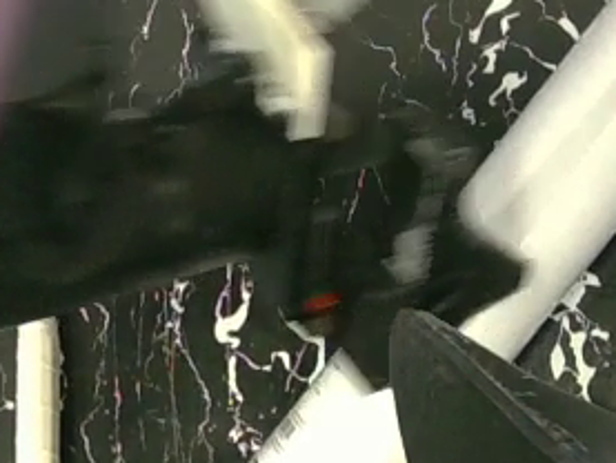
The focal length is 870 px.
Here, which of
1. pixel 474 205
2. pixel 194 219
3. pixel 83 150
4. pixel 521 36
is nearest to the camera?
pixel 83 150

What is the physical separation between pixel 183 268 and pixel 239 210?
26 mm

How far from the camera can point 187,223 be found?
0.880ft

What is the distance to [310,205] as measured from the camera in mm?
288

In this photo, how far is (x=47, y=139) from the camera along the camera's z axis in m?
0.22

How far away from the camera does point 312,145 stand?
0.913 feet

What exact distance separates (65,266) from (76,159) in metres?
0.03

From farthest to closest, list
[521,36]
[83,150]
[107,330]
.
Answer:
1. [107,330]
2. [521,36]
3. [83,150]

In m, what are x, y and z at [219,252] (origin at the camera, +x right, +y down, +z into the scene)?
(-0.030, 0.007, 0.284)

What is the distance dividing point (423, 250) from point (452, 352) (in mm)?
172

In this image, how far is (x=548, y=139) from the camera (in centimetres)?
40.5

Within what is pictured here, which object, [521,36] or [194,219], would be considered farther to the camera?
[521,36]

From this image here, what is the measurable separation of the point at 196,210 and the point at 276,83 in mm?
46

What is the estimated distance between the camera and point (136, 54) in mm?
559

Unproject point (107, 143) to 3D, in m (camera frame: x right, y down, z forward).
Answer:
(-0.056, -0.025, 0.239)

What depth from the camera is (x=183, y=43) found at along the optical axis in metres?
0.55

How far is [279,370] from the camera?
1.575 ft

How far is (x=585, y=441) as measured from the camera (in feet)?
0.31

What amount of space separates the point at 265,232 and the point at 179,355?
23.1 cm

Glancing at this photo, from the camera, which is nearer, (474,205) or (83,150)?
(83,150)

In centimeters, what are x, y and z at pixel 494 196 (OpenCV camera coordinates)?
(8.3, -1.6, 40.9)

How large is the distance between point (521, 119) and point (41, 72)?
267 millimetres

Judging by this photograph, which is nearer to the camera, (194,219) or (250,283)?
(194,219)
